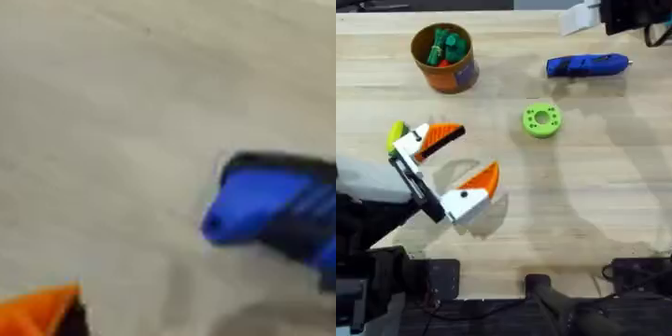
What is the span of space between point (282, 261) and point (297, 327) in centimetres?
3.1

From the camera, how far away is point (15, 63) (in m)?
0.426

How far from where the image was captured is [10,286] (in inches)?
15.69

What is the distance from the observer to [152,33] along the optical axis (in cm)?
41.6

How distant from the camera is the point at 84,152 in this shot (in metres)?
0.408

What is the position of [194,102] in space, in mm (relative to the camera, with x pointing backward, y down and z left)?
(-403, -30, -13)

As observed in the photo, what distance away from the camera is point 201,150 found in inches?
15.62

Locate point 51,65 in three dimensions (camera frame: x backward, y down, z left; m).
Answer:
(-0.422, -0.049, 0.055)

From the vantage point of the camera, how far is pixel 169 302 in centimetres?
38.2

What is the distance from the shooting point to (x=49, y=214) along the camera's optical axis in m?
0.403

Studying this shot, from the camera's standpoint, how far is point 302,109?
1.287 feet

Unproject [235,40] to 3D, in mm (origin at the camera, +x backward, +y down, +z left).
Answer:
(-407, -60, -33)

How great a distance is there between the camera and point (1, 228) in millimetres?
406
